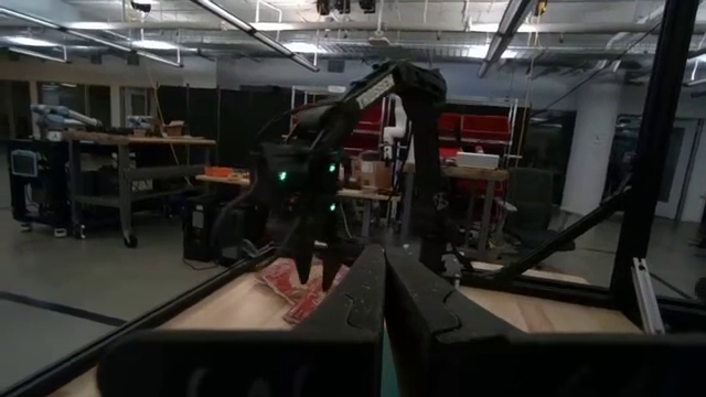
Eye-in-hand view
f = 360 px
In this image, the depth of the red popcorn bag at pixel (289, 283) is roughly 0.6 meters.
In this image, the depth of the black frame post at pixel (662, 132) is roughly 0.6 meters.
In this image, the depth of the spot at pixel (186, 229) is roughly 3.3 meters.
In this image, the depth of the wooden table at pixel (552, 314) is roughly 0.6 meters.
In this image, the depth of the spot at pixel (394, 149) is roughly 3.1 meters.
